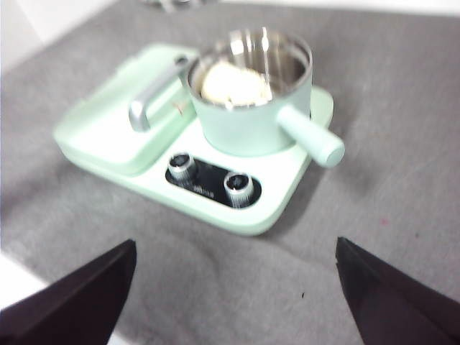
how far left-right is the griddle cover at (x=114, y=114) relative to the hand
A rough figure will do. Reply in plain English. With respect to the gripper tips, the lateral displacement of the griddle cover at (x=114, y=114) is 17 cm left.
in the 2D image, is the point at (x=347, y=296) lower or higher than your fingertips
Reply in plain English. The point at (x=347, y=296) is lower in the 2D image.
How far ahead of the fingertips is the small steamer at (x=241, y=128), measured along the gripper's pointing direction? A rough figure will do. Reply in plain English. The approach-axis offset between the TCP and the small steamer at (x=241, y=128) is 26 cm.
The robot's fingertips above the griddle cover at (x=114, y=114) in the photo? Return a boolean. False.
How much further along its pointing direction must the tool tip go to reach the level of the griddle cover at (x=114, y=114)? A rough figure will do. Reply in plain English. Along the tool axis, the griddle cover at (x=114, y=114) sits beyond the tool tip by 36 cm.
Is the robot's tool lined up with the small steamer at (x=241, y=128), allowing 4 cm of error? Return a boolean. true
